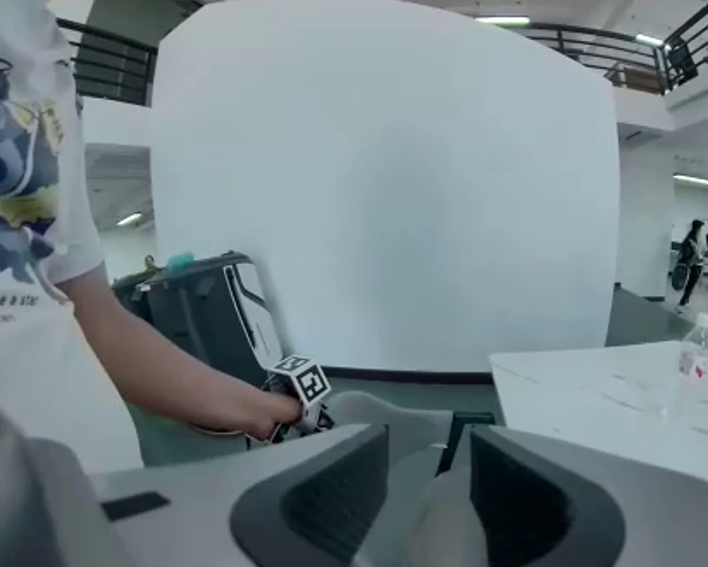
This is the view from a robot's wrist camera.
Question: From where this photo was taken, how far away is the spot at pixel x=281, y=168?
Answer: 6.2 ft.

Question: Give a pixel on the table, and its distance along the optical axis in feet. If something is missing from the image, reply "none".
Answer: x=657, y=397, 0.9 ft

